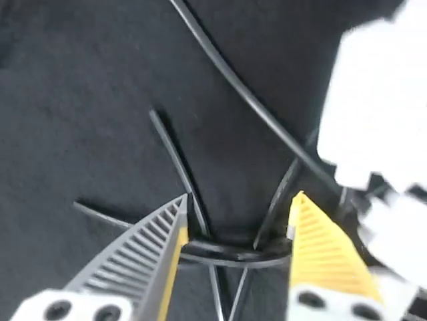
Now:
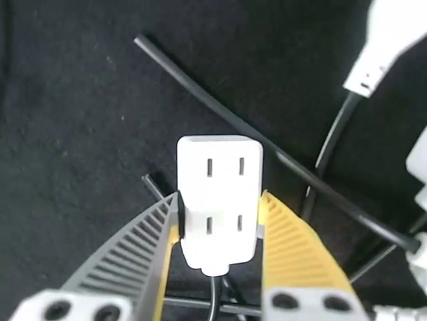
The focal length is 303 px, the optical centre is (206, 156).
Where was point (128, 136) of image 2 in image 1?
[139, 66]
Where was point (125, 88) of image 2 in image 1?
[147, 22]
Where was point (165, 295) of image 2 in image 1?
hidden
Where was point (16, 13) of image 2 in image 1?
out of view
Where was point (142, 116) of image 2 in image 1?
[156, 51]
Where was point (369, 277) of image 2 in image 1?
hidden
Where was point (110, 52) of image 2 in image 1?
out of view
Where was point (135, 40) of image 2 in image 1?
out of view
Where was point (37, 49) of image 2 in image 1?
out of view
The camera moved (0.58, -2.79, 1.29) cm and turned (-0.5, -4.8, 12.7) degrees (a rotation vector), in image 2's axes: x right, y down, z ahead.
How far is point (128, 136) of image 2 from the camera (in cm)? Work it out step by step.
In image 1: (139, 66)
Lens distortion: small
Corrected for the turn = (139, 66) rotated by (0.5, 4.8, -12.7) degrees = (147, 79)
Disparity in y = 79 - 136 = -57 px
Pixels from centre = 79 - 156 = -77 px
Depth = (focal length × move down - pixels from centre × move ahead) / disparity = (303 × (-2.79) - (-77) × 1.29) / (-57) = (-845.37 - (-99.33)) / (-57) = -746.04 / (-57) = 13.1 cm
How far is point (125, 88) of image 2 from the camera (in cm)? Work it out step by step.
In image 1: (147, 22)
Lens distortion: small
Corrected for the turn = (147, 22) rotated by (0.5, 4.8, -12.7) degrees = (145, 34)
Disparity in y = 34 - 88 = -54 px
Pixels from centre = 34 - 156 = -122 px
Depth = (focal length × move down - pixels from centre × move ahead) / disparity = (303 × (-2.79) - (-122) × 1.29) / (-54) = (-845.37 - (-157.38)) / (-54) = -687.99 / (-54) = 12.7 cm
